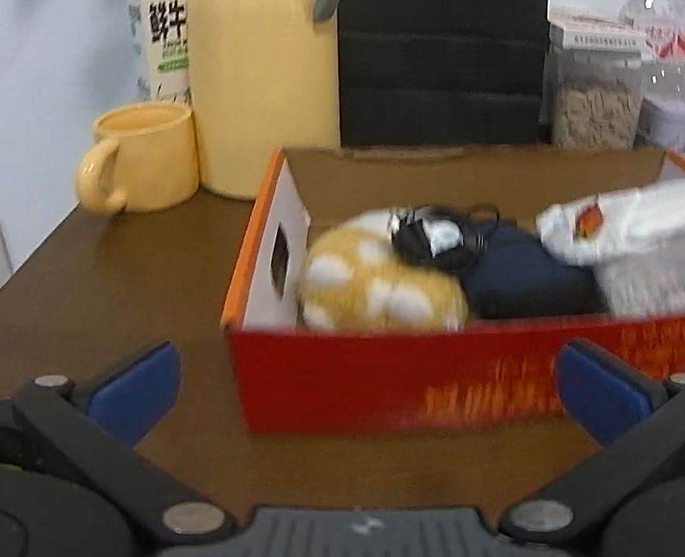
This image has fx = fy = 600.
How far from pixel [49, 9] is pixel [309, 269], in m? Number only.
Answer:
0.645
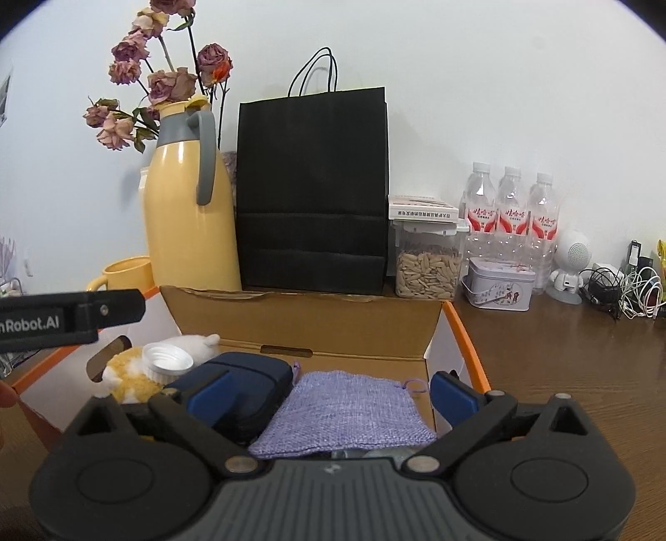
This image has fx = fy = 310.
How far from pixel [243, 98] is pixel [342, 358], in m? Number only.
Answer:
0.549
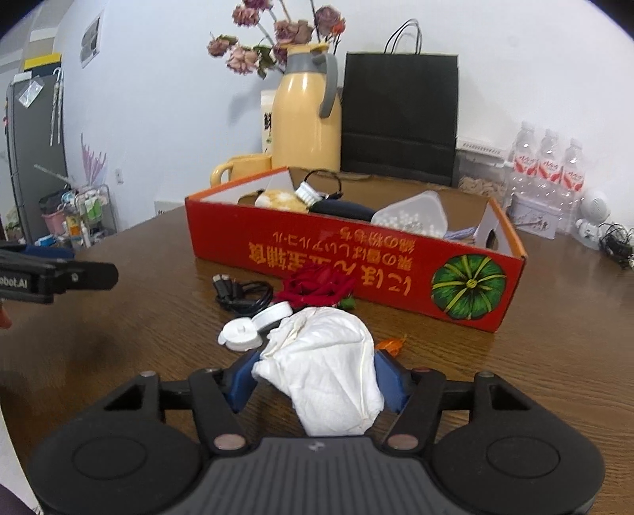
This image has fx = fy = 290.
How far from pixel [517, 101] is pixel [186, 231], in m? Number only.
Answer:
0.728
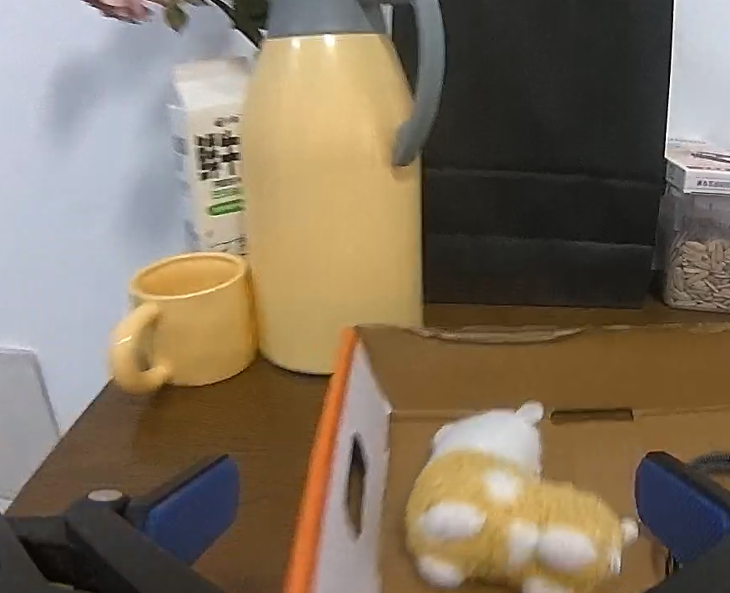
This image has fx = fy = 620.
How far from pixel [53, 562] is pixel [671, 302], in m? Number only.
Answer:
0.591
